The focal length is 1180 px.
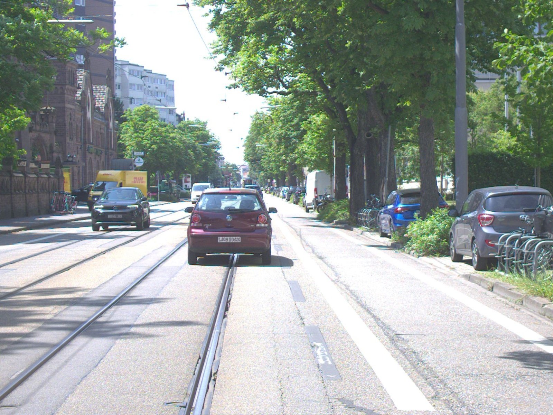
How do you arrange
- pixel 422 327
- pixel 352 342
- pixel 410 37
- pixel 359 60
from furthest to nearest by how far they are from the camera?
1. pixel 359 60
2. pixel 410 37
3. pixel 422 327
4. pixel 352 342

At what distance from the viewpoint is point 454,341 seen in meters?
11.8

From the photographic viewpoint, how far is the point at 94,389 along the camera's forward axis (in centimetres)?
893

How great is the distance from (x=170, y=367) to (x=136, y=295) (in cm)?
652

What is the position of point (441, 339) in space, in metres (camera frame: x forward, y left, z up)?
(11.85, -1.65, -1.31)

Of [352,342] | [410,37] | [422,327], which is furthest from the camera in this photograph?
[410,37]

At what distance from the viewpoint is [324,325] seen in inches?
510

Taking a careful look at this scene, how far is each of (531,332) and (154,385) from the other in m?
5.04

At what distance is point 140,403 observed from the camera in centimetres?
845

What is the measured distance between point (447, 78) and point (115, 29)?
1025 inches

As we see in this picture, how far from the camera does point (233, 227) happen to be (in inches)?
858

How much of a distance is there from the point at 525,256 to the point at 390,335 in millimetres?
5442

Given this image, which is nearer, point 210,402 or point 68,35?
point 210,402

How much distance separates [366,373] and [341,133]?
5087cm

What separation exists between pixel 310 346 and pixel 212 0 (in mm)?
36086

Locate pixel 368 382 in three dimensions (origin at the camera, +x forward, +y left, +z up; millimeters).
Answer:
(9418, -733, -1381)

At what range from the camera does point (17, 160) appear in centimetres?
5624

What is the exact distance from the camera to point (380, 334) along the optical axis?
12282 millimetres

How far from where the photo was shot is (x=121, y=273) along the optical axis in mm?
20561

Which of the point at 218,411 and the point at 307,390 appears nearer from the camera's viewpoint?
the point at 218,411

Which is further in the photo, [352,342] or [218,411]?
[352,342]

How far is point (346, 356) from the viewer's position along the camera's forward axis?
1074 centimetres

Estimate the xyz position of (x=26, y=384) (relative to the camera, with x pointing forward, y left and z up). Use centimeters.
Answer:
(916, 194, -136)
